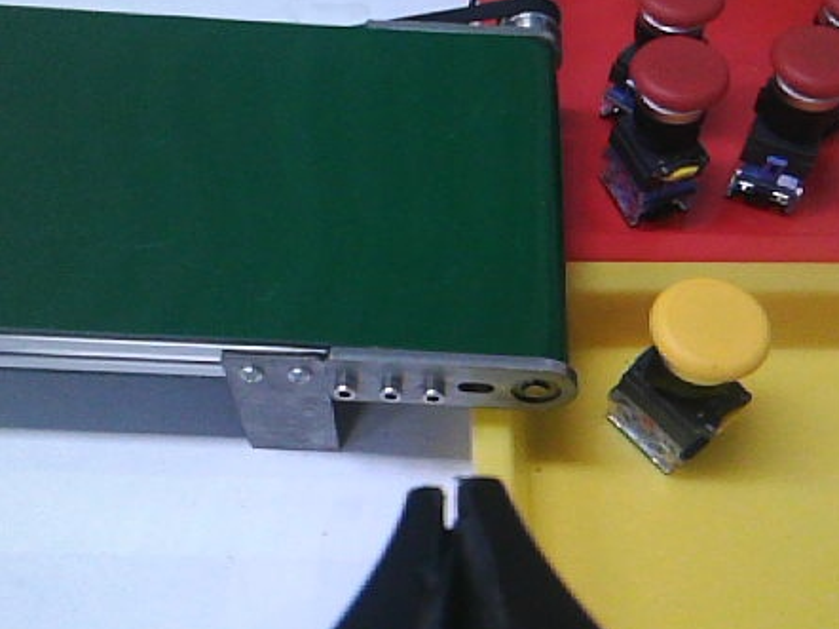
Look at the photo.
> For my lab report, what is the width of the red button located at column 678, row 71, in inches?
1.4
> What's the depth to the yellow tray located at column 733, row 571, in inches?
12.9
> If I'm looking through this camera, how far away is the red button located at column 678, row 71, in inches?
14.1
